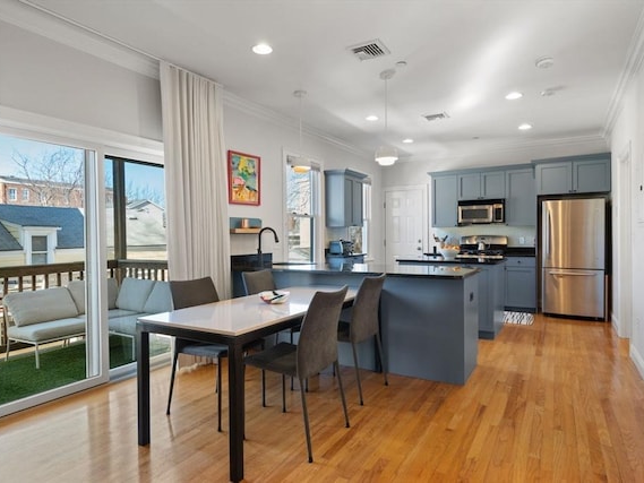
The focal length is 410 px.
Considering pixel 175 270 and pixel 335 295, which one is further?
pixel 175 270

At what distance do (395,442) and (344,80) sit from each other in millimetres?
3327

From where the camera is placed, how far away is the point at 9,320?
294cm

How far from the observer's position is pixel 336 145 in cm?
669

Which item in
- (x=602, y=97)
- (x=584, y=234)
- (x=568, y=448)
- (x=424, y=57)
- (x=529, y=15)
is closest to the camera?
(x=568, y=448)

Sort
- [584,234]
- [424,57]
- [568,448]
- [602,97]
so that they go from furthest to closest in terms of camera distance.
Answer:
[584,234], [602,97], [424,57], [568,448]

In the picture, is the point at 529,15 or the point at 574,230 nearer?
the point at 529,15

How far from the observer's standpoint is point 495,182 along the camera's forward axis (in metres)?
6.91

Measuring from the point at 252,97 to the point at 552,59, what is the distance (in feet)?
9.94

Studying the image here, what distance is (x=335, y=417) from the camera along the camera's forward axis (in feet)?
9.03

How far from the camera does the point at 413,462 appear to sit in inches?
86.8

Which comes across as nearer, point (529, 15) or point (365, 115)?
point (529, 15)

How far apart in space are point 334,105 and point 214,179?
180 cm

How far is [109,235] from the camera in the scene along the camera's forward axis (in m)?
3.56

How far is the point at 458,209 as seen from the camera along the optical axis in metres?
7.23

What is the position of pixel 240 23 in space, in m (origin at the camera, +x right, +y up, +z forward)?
(-0.60, 1.62, 3.03)

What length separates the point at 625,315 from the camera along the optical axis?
4.65 m

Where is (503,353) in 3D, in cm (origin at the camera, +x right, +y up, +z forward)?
(187, -115, 417)

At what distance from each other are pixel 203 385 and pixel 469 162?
6.14 m

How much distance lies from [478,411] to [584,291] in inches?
157

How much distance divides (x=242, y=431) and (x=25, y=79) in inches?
110

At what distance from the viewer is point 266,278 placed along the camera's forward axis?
12.6 ft

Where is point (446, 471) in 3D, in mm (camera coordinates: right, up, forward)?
(649, -1197, 2115)
